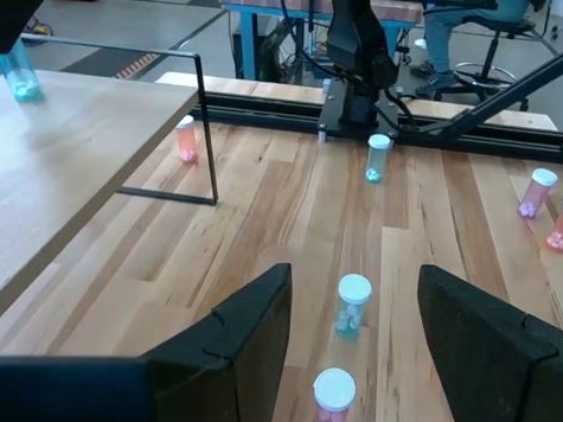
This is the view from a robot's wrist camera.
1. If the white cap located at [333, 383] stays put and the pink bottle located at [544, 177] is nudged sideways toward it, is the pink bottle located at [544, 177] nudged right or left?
Left
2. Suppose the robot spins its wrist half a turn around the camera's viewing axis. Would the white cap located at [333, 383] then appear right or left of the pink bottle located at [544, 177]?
Right
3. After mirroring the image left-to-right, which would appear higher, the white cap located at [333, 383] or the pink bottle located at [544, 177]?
The pink bottle
